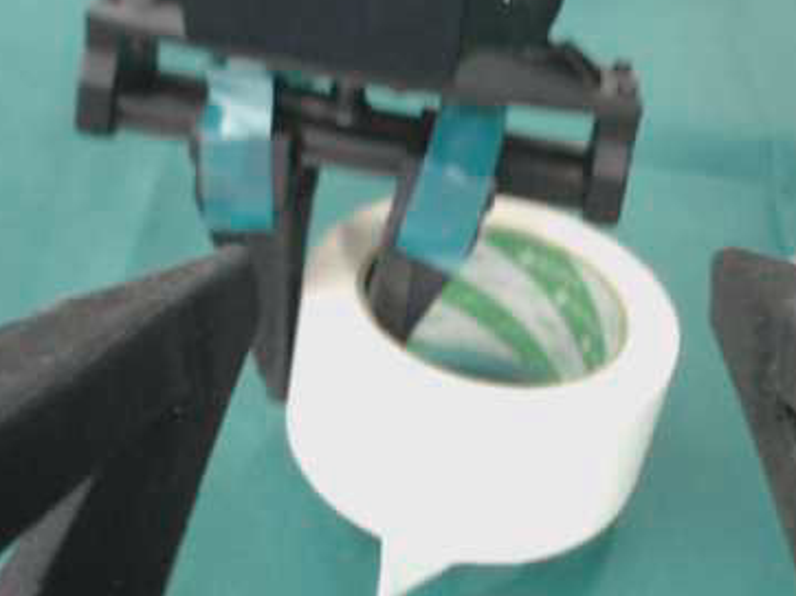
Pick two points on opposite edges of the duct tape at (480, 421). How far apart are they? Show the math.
Actual span ≈ 10.7 cm
Edges: (286, 431), (677, 318)
Span in pixels = √((677 - 286)² + (431 - 318)²) = 407 px
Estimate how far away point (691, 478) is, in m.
0.451
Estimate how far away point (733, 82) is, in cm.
65.0
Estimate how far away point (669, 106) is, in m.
0.629
